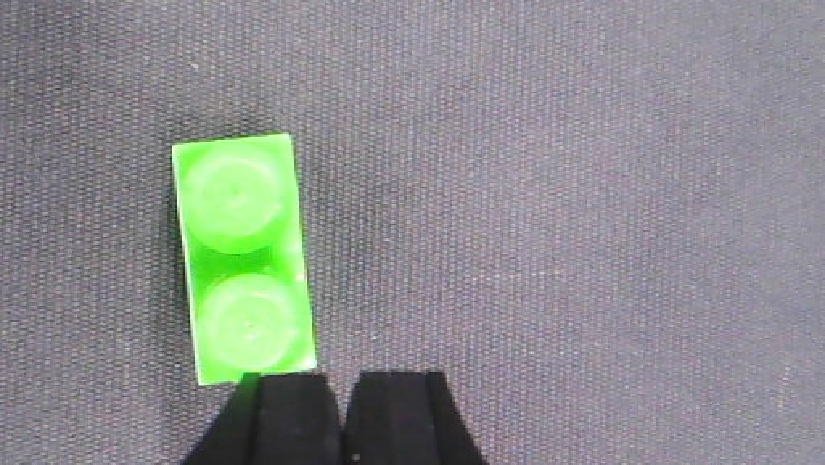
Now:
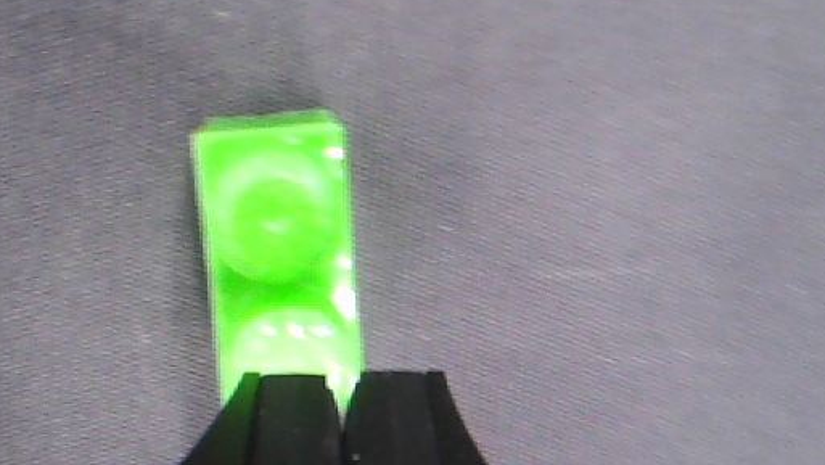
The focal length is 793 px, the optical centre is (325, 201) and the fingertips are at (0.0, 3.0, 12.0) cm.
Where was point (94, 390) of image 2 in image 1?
[80, 395]
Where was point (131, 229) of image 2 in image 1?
[116, 247]
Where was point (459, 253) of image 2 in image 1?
[399, 261]
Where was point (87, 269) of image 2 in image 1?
[77, 284]
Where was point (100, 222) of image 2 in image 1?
[90, 243]
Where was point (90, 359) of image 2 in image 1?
[78, 367]
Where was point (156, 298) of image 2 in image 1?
[137, 309]
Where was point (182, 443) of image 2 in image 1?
[160, 444]
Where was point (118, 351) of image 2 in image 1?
[102, 359]
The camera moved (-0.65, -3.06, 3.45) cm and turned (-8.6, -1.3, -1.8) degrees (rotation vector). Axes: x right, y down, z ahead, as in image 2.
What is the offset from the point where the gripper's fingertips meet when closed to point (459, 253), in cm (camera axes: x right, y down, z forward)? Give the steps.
Same point in image 1: (399, 261)
Lens distortion: small
Without the rotation = (399, 261) rotated by (8.6, 1.3, 1.8) degrees = (417, 144)
Parallax in y = 144 − 253 = -109 px
Pixels from centre = 144 − 201 = -57 px
Depth = (focal length × move down − pixels from centre × move ahead) / parallax = (793 × (-3.06) − (-57) × 3.45) / (-109) = (-2426.58 − (-196.65)) / (-109) = -2229.93 / (-109) = 20.5 cm
Right of the camera = (x − centre x) × depth / focal length = (459 − 325) × 20.5 / 793 = 3.5 cm
Down from the camera = (y − centre y) × depth / focal length = (253 − 201) × 20.5 / 793 = 1.3 cm
Offset = (right, down, depth) − fingertips = (3.5, 1.3, 20.5) − (0.0, 3.0, 12.0) = (3.5, -1.7, 8.5) cm
Would the fingertips close on that exact spot? no
